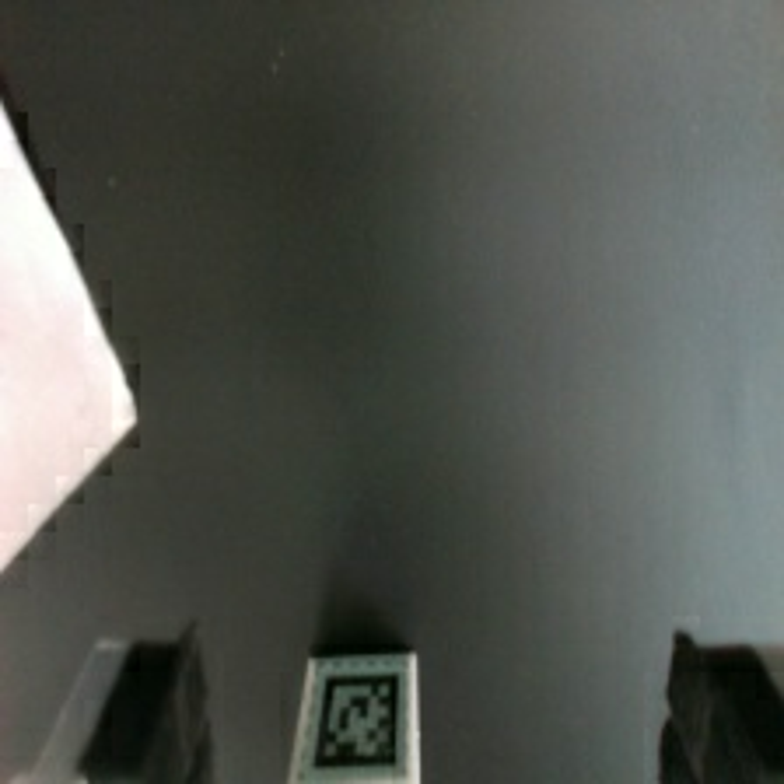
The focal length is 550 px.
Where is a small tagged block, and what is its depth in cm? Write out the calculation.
Pixel: (358, 715)
Edges: (299, 719), (418, 719)
Span in pixels = 418 - 299 = 119 px
Real span ≈ 3.1 cm
Depth = focal length · real span / span in pixels = 550 · 3.1 / 119 = 14.3 cm
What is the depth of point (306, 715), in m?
0.14
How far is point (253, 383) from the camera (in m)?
0.14
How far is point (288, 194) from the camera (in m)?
0.14
